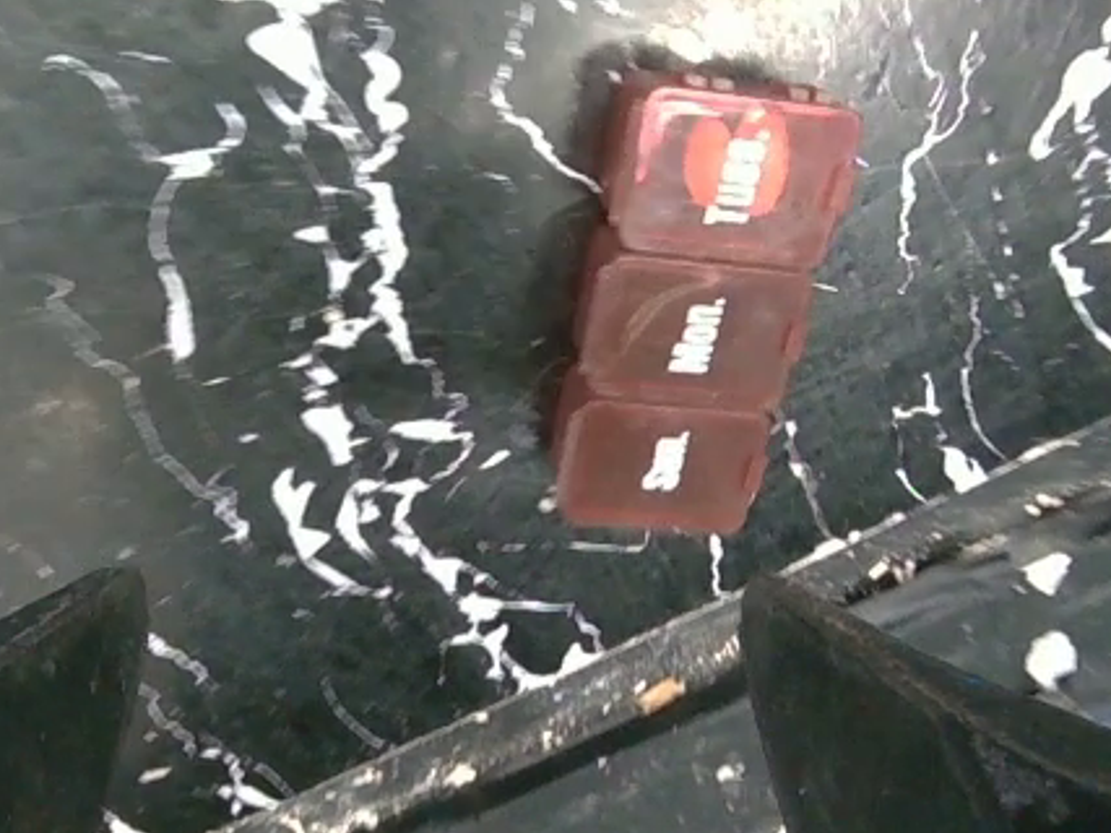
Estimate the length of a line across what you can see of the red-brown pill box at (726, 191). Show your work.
Actual span: about 2.8 cm
Endpoints: (718, 257), (740, 90)
Span in pixels = sqrt((740 - 718)^2 + (257 - 90)^2) = 168 px
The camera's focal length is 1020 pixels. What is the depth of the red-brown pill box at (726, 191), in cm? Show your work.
Distance = focal length * actual span / span in pixels = 1020 * 2.8 / 168 = 17.0 cm
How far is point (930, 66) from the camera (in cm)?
18.8
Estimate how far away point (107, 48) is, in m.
0.176
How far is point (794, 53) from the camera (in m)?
0.185
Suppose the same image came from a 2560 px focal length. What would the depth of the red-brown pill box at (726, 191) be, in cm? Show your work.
Distance = focal length * actual span / span in pixels = 2560 * 2.8 / 168 = 42.7 cm
